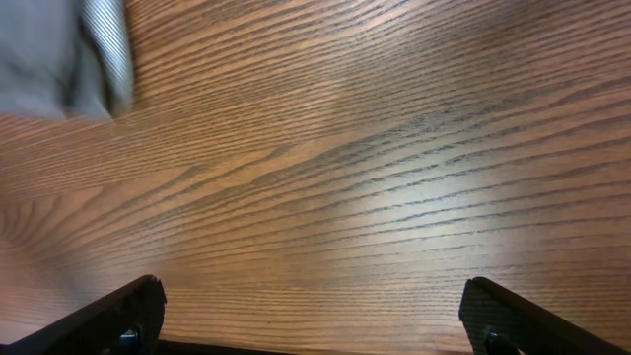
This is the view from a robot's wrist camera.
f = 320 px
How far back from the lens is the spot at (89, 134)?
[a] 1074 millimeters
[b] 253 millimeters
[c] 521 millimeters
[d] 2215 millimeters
b
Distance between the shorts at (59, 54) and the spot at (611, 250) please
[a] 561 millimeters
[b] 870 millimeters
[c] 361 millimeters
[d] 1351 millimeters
c
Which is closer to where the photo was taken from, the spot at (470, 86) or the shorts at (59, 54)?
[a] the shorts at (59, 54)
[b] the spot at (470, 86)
b
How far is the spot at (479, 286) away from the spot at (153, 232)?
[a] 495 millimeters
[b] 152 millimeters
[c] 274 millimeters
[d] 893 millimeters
c
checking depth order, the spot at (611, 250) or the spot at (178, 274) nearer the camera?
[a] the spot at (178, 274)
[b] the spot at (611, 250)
b
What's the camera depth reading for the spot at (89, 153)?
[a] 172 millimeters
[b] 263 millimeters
b
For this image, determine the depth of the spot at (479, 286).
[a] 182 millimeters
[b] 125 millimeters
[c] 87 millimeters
c
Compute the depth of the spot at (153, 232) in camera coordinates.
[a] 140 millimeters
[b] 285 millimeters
b
